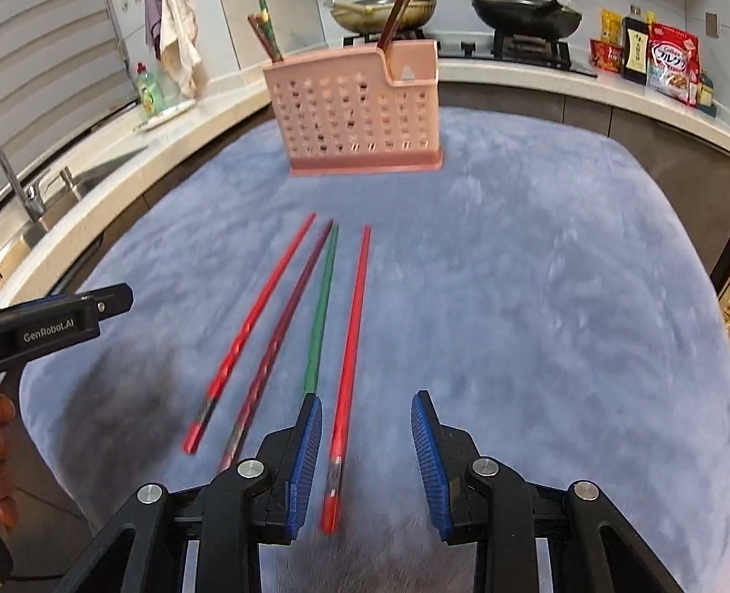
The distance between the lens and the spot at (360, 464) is 0.163 meters.
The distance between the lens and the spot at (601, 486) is 0.129 meters.
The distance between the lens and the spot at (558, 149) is 0.388 meters.
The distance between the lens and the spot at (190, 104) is 0.746 meters.
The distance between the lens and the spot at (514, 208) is 0.297 meters.
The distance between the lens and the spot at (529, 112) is 0.636 meters.
